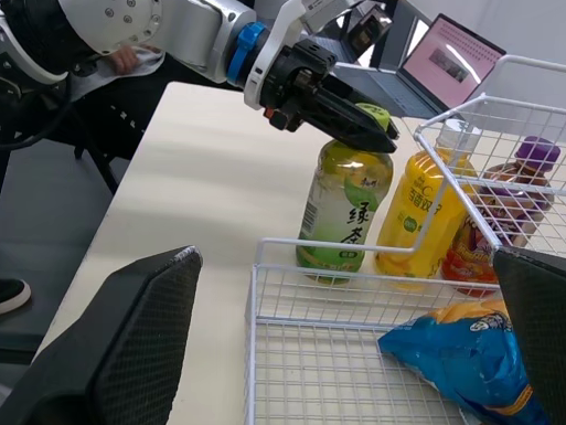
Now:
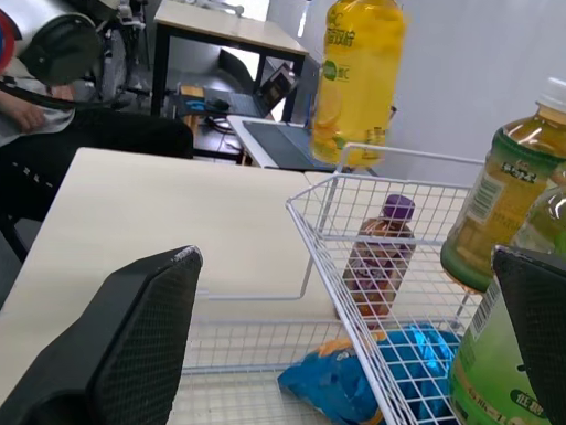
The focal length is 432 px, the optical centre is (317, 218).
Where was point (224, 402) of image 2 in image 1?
[319, 360]
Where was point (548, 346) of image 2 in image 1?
on the gripper
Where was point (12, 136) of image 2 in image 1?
[109, 77]
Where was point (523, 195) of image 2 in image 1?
out of view
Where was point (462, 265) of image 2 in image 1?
out of view
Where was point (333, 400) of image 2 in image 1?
[455, 375]
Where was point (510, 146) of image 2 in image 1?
out of view
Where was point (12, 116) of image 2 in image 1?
[107, 55]
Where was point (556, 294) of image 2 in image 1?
on the gripper
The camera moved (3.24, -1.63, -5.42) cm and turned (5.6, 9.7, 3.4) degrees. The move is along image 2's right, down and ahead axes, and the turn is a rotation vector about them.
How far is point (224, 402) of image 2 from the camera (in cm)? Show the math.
Match in image 1: (319, 360)
Lens distortion: small
Corrected for the turn = (319, 360) rotated by (-5.6, -9.7, -3.4) degrees = (254, 413)
Parallax in x = 254 − 224 = 30 px
Pixels from centre = 254 − 317 = -63 px
Depth = (focal length × move right − pixels from centre × move ahead) / parallax = (432 × 3.24 − (-63) × (-5.42)) / 30 = (1399.68 − 341.46) / 30 = 1058.22 / 30 = 35.3 cm
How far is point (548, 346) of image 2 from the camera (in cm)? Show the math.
Match in image 1: it moves with the camera, so can't triangulate
Depth ≈ 8.1 cm
